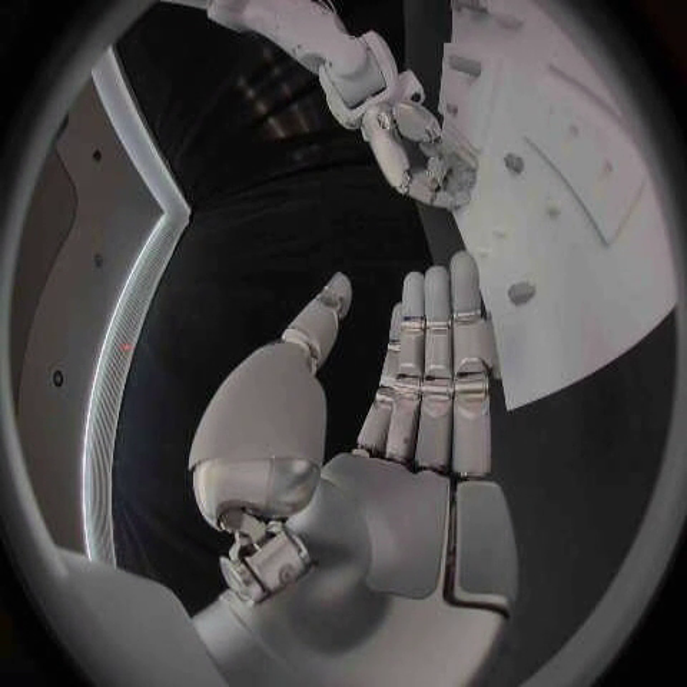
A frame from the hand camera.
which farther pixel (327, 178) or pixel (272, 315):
Pixel (327, 178).
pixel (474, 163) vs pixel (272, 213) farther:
Pixel (272, 213).
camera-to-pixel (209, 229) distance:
1082 mm.
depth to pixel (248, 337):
753 mm.
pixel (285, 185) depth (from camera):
1199 mm.
